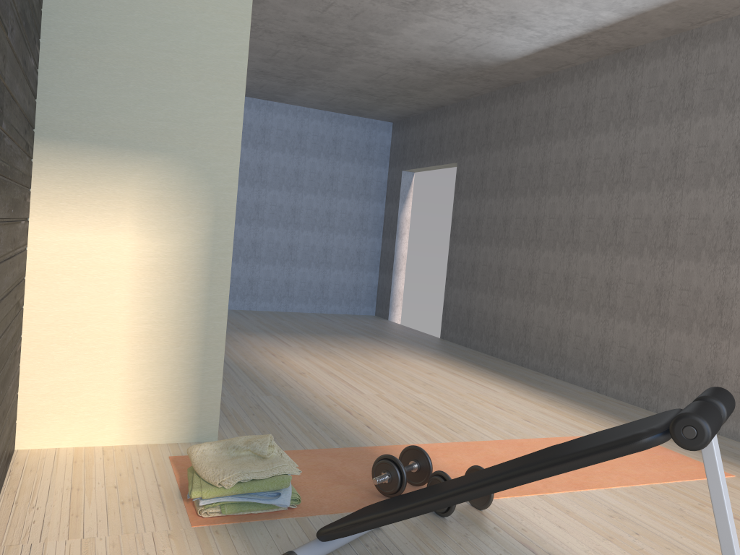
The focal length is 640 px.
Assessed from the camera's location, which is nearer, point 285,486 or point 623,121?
point 285,486

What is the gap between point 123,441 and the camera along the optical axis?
9.79ft

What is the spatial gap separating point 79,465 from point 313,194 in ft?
20.8

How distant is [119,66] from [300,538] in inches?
83.7

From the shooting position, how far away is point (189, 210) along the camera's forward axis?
9.89 ft

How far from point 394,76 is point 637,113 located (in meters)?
2.55

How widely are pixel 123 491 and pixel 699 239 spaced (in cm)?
391

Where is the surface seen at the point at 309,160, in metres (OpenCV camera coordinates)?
(-0.82, -1.59, 8.67)

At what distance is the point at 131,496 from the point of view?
2.44m

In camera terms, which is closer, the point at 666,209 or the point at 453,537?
the point at 453,537

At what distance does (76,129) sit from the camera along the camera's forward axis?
2.79 meters

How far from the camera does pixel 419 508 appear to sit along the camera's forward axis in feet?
5.85

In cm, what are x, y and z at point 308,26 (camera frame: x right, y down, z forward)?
(-50, -207, 527)

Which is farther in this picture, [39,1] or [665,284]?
[665,284]

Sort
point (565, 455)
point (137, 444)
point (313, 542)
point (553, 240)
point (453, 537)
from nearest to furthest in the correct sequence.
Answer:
point (565, 455)
point (313, 542)
point (453, 537)
point (137, 444)
point (553, 240)

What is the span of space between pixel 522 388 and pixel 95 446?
3.29m

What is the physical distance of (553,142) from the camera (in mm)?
5877

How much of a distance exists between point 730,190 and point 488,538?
309 centimetres

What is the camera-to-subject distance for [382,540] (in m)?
2.26

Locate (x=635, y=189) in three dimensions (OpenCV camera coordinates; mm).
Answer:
(2056, -680, 4962)

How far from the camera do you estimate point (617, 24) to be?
4.62m

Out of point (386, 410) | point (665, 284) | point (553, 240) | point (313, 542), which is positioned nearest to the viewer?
point (313, 542)

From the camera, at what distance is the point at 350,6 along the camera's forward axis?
474cm
